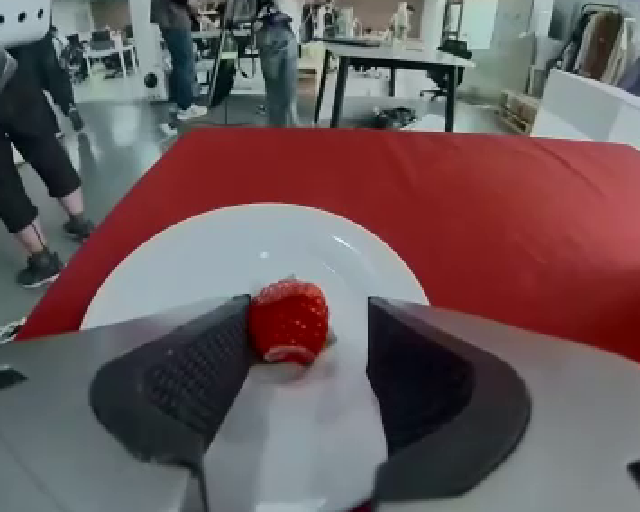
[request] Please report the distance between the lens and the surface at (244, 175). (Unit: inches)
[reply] 8.4 inches.
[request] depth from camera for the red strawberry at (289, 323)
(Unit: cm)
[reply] 11.1 centimeters.
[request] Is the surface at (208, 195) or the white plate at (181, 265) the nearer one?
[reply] The white plate at (181, 265).
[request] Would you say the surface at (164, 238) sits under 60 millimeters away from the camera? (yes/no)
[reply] No.
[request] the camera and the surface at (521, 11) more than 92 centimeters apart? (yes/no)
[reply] Yes.
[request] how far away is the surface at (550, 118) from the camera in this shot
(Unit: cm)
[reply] 127.0 centimeters.
